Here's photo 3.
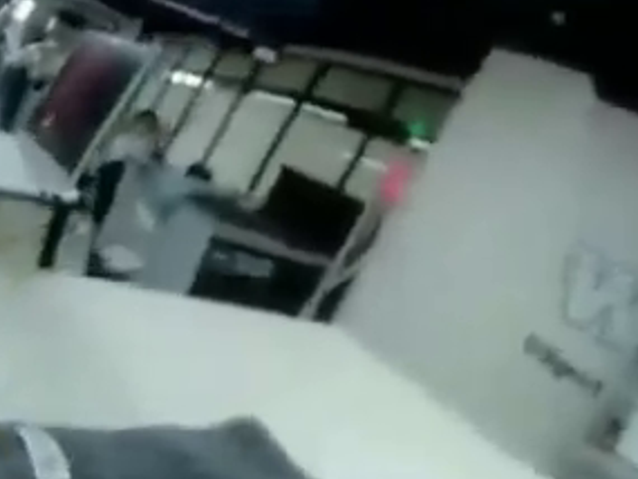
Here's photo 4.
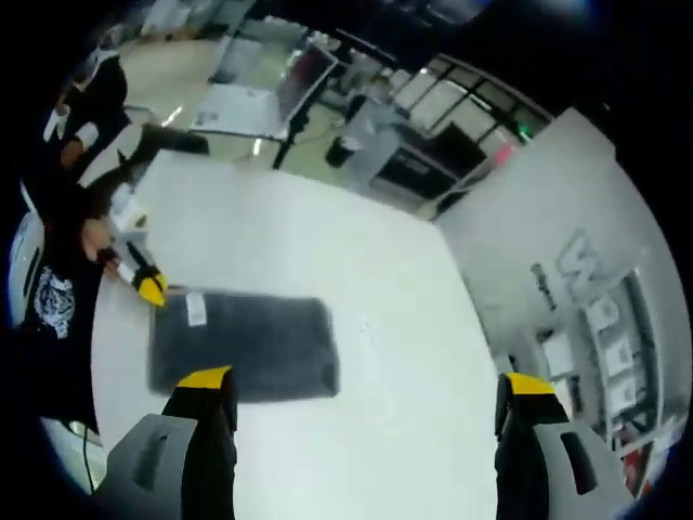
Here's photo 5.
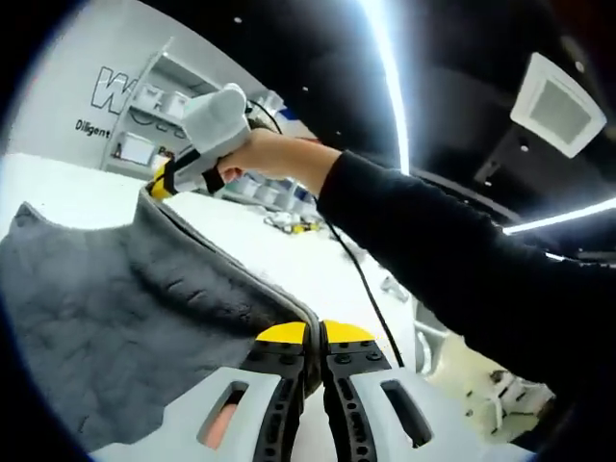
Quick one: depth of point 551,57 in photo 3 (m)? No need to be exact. roughly 2.8 m
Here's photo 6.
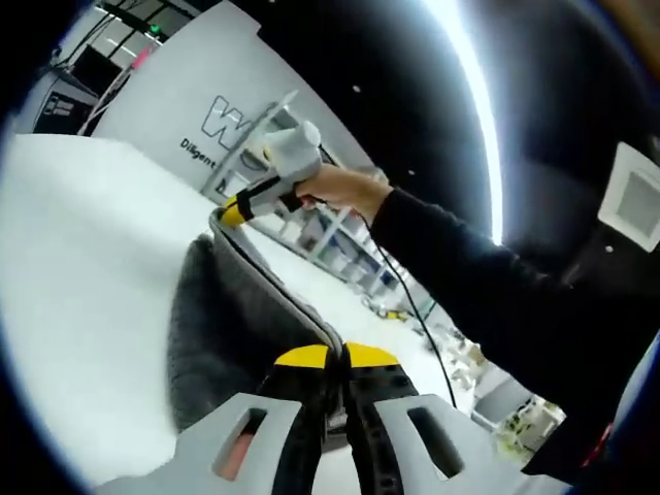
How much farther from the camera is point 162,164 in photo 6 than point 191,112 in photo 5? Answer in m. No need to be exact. 1.6 m
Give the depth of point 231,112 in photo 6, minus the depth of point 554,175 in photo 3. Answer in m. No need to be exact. -0.6 m
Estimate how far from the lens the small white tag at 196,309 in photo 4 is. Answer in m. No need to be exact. roughly 0.3 m
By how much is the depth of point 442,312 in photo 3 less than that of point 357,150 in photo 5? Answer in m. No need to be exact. 1.9 m
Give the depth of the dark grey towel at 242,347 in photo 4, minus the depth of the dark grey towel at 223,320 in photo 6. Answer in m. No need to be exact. 0.1 m
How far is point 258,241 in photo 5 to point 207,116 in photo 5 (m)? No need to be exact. roughly 0.5 m
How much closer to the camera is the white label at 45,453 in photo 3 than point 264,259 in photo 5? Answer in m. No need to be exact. 0.2 m
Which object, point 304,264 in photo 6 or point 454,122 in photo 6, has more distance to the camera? point 454,122 in photo 6
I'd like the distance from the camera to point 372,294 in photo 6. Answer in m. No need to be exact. roughly 4.2 m
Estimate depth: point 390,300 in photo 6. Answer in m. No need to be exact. roughly 4.8 m
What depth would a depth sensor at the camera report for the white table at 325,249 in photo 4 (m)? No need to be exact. roughly 0.6 m
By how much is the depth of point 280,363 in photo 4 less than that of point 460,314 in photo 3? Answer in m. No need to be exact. 2.4 m
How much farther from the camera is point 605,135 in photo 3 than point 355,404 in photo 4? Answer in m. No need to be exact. 2.1 m
